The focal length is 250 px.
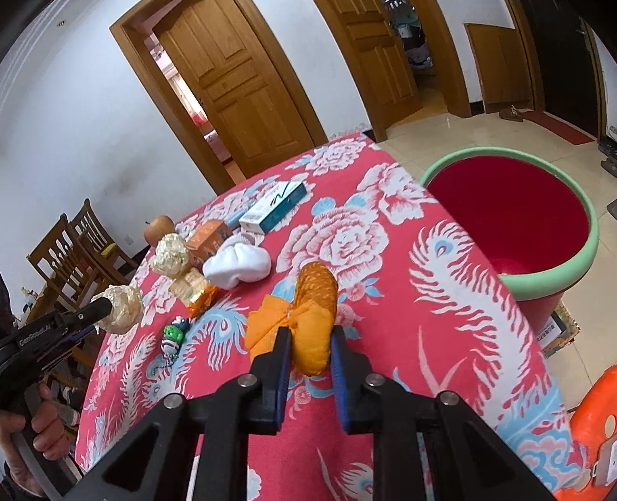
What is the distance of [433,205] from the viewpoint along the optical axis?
0.21 metres

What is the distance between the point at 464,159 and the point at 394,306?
0.27m

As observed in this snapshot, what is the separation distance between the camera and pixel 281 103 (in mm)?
1718

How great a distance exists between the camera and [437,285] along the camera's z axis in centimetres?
15.6

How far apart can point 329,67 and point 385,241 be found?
1.74 m

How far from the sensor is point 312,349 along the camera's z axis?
106mm

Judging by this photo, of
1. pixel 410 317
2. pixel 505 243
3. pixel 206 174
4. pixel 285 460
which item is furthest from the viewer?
pixel 206 174

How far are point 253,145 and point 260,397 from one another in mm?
2270

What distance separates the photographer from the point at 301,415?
0.423 feet

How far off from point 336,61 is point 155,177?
1.64 m

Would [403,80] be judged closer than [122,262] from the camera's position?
Yes

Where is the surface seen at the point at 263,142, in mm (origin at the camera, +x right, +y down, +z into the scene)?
(-394, -954, 2017)

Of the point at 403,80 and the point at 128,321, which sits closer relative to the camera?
the point at 128,321

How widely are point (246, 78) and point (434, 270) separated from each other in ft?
6.83

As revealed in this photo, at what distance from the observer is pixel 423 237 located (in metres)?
0.19

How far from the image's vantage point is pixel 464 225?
345mm

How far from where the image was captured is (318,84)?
1456 mm

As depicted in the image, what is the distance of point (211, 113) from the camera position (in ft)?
6.08

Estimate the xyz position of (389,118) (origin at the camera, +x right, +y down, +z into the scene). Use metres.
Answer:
(0.719, -1.202, 1.926)

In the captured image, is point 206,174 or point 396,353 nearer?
point 396,353

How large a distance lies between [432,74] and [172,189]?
11.478 ft

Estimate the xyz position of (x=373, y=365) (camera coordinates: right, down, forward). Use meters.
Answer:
(0.040, 0.070, 0.136)

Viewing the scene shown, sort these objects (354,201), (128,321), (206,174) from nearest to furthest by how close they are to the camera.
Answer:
(128,321) < (354,201) < (206,174)
